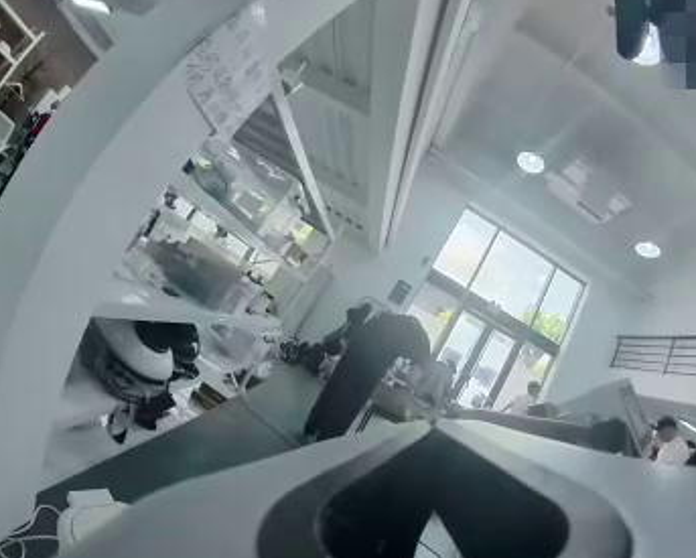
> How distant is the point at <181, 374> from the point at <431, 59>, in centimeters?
234.9 centimeters
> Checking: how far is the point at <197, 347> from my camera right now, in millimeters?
1569 millimeters
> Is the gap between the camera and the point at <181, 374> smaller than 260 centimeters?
Yes
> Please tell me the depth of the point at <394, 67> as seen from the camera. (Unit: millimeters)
1633 millimeters
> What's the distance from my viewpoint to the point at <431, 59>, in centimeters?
173.1 centimeters
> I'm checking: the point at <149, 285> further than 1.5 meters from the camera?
No
